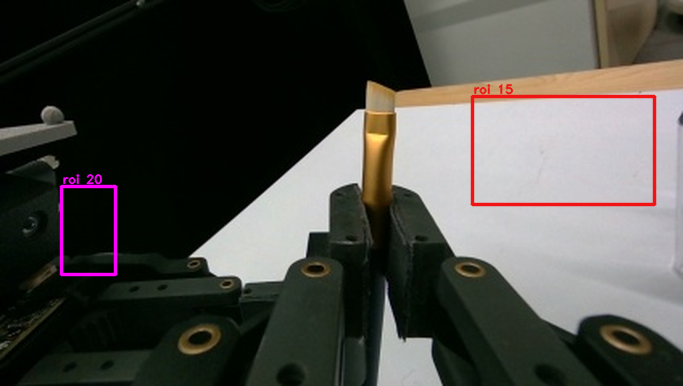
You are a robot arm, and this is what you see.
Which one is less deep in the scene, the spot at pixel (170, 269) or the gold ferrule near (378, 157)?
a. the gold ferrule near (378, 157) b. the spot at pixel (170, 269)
a. the gold ferrule near (378, 157)
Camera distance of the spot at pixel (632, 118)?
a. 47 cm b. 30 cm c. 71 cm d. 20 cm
b. 30 cm
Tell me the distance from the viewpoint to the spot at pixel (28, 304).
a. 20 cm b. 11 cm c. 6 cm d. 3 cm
b. 11 cm
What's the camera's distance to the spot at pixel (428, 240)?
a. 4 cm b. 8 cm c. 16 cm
b. 8 cm
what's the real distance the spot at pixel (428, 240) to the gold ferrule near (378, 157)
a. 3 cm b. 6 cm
a. 3 cm
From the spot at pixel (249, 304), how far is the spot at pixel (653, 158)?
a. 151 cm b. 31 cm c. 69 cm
b. 31 cm
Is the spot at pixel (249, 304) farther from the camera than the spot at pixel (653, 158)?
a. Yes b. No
b. No
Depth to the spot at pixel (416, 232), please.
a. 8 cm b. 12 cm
a. 8 cm
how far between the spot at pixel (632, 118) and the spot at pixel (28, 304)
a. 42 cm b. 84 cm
a. 42 cm
